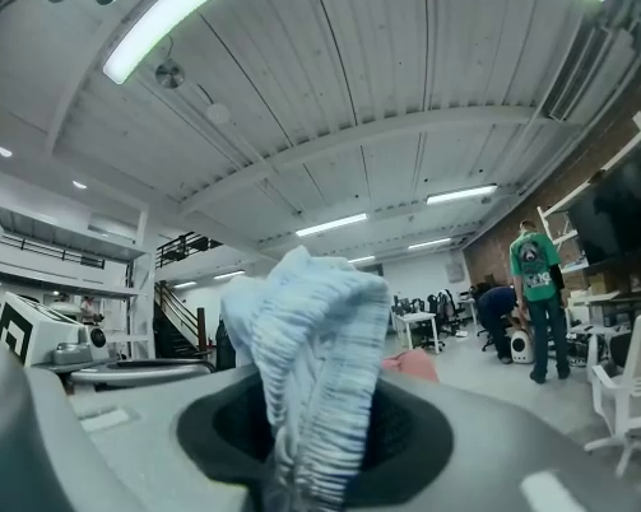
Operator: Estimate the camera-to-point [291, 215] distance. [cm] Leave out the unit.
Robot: 360
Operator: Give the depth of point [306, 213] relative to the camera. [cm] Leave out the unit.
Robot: 359
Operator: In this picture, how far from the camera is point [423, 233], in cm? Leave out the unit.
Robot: 495
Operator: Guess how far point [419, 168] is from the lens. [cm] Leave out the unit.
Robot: 265
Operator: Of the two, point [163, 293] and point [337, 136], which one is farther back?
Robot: point [163, 293]
